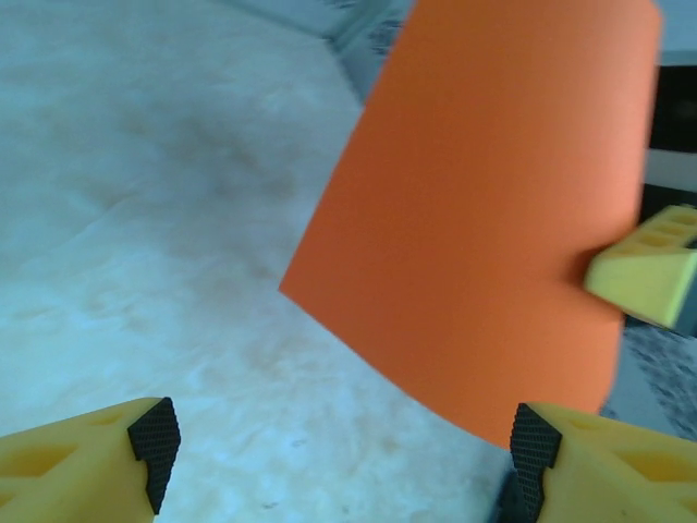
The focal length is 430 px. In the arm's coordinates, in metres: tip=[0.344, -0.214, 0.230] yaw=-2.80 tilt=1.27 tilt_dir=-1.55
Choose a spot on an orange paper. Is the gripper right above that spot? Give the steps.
Orange paper: at (487, 173)
Spot straight below the gripper: (31, 521)
Gap right in the picture: about 0.051 m
Gap up in the picture: about 0.105 m
Picture right, in the arm's axes = (cos(yaw), sin(yaw)) = (cos(-2.80), sin(-2.80)) = (-0.942, -0.335)
Picture up, in the arm's axes = (-sin(yaw), cos(yaw)) = (0.335, -0.942)
Move = gap right * picture right + gap up * picture up = 0.051 * (-0.942, -0.335) + 0.105 * (0.335, -0.942) = (-0.013, -0.116) m
Target = tip + move = (0.344, -0.214) + (-0.013, -0.116) = (0.331, -0.330) m
Length of the move = sqrt((-0.013)^2 + (-0.116)^2) = 0.117 m
Lined up (within 0.02 m)? 0.117 >= 0.02, so no
